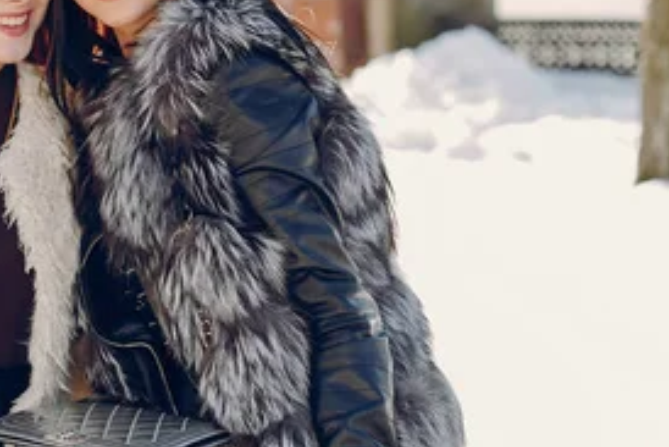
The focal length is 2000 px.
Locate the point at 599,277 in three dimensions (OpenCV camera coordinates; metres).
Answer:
(1.09, 0.22, 8.33)

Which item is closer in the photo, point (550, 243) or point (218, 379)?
point (218, 379)

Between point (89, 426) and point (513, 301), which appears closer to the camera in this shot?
point (89, 426)

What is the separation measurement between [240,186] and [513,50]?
1181 centimetres

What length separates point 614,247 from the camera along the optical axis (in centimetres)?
890

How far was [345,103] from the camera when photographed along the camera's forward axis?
353cm

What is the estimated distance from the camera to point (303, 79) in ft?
11.4

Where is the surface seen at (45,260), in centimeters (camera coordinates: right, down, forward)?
(-52, 7, 355)

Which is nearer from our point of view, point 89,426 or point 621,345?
point 89,426

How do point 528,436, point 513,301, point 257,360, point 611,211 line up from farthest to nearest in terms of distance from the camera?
point 611,211 > point 513,301 > point 528,436 > point 257,360

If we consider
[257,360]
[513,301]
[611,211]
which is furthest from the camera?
[611,211]

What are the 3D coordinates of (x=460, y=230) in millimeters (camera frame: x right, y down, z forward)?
(580, 34, 9293)

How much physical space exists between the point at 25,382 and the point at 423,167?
24.6ft

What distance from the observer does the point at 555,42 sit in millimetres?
14961

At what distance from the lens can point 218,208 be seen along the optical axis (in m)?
3.37

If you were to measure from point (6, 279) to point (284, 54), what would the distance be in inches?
25.4

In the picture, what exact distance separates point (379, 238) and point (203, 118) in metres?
0.38

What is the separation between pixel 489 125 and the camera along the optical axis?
1221cm

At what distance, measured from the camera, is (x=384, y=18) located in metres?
14.4

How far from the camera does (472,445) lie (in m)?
6.17

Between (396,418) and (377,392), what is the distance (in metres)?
0.18

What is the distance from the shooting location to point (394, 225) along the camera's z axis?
3.59 metres

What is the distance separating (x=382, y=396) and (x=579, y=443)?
3005 mm
